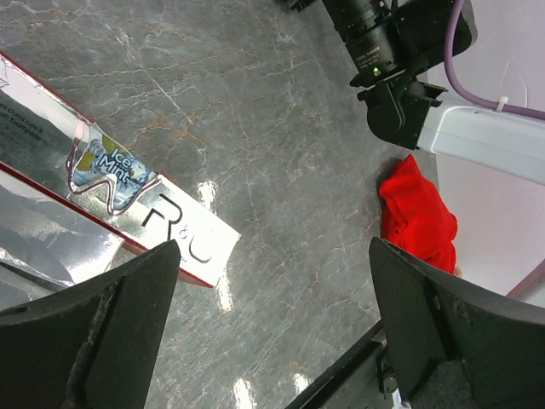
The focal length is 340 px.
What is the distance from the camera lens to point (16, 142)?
0.166 m

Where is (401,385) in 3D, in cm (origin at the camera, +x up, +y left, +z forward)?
(-6.1, -4.2, 11.2)

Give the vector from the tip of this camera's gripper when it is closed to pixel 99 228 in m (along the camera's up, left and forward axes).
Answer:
(0.006, 0.099, 0.039)

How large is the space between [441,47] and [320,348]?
35.5 cm

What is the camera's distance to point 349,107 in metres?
0.474

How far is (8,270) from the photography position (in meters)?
0.167

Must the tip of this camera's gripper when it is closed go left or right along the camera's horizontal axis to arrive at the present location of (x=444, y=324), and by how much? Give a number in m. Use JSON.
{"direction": "right", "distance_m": 0.043}

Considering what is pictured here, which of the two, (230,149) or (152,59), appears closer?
(152,59)

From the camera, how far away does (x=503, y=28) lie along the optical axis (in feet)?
2.095

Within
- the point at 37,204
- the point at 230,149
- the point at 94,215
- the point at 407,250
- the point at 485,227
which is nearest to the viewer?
the point at 37,204

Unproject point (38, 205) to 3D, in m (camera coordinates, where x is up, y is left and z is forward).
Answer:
(0.000, 0.121, 0.167)

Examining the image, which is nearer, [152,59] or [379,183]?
[152,59]

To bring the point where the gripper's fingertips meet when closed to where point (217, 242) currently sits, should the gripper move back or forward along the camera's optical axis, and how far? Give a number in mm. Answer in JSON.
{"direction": "forward", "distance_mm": 105}

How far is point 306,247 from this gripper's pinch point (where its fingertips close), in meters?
0.249

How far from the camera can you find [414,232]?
51.7 cm

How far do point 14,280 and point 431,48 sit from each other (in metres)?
0.376

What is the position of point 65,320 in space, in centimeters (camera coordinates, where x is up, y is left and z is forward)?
(-2.5, 4.5, 7.1)

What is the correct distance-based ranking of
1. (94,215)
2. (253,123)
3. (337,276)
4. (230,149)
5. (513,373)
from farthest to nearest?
(337,276)
(253,123)
(230,149)
(94,215)
(513,373)

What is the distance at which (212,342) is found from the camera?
294 mm

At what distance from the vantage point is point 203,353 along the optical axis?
0.288 m

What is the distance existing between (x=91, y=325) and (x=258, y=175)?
26.9 centimetres

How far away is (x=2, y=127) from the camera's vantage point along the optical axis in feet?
0.533

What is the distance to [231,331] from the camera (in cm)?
30.9

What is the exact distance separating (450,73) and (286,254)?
0.250 meters

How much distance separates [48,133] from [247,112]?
0.622 feet

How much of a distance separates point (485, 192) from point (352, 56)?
1.688 feet

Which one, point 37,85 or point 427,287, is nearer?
point 427,287
